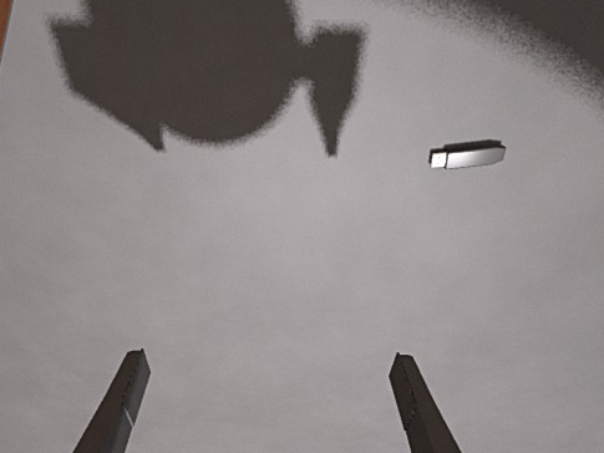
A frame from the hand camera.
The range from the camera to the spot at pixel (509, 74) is 184mm.
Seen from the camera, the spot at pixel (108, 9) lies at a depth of 158mm.
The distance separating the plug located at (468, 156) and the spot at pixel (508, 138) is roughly 23mm.
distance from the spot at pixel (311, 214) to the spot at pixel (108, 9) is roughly 145mm
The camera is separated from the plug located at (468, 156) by 199mm.
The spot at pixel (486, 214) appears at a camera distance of 229mm.
